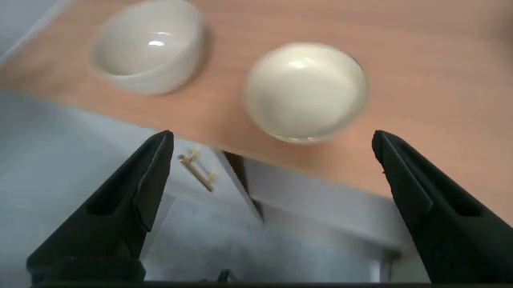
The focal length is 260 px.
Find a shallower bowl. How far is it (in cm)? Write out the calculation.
Location: (305, 90)
Edge pixels: (244, 93), (367, 93)
Size in pixels = 367 - 244 = 123 px
Physical size ≈ 14.0 cm
Distance from the camera = focal length * physical size / size in pixels = 260 * 14.0 / 123 = 29.6 cm
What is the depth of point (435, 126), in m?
0.27
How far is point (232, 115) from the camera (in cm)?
32.8
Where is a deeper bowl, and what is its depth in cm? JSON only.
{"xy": [148, 46], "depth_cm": 38.5}
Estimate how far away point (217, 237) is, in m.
1.03
